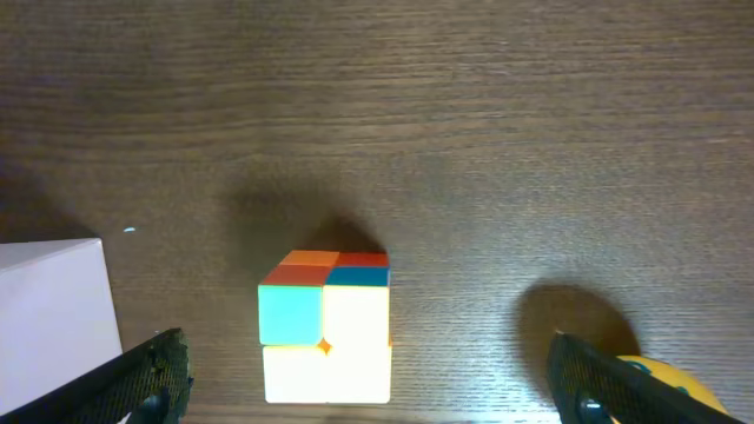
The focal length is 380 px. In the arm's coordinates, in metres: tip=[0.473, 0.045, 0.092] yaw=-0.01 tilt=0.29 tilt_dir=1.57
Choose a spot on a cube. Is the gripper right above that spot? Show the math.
Cube: pixel (329, 324)
Spot straight below the gripper: (374, 283)
Gap right in the image ≈ -0.017 m
Gap up in the image ≈ -0.016 m
Image right, in the arm's axes = (cos(yaw), sin(yaw)) = (cos(-0.01), sin(-0.01)) = (1.000, -0.010)
Image up, in the arm's axes = (-sin(yaw), cos(yaw)) = (0.010, 1.000)
Move = gap right × image right + gap up × image up = -0.017 × (1.000, -0.010) + (-0.016) × (0.010, 1.000) = (-0.017, -0.016) m
Target = tip + move = (0.473, 0.045) + (-0.017, -0.016) = (0.456, 0.029) m
Distance to move = √((-0.017)² + (-0.016)²) = 0.023 m
Lined up (within 0.02 m)? 0.023 ≥ 0.02, so no
